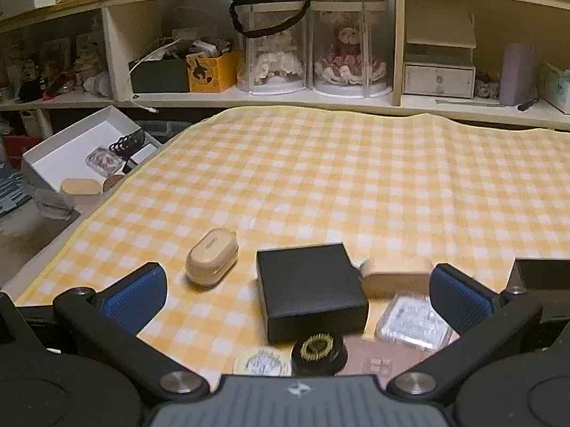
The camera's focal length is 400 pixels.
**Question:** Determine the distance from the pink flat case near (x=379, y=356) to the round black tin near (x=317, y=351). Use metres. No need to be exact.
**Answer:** Roughly 0.06 m

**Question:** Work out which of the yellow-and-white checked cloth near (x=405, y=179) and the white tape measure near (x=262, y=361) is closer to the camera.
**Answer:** The white tape measure

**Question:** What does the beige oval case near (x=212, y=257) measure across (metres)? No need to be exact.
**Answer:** Roughly 0.05 m

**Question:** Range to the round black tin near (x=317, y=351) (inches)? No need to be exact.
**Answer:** Roughly 13 in

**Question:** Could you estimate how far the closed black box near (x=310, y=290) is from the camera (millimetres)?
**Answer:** Roughly 377 mm

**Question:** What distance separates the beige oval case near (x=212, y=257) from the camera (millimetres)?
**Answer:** Roughly 423 mm

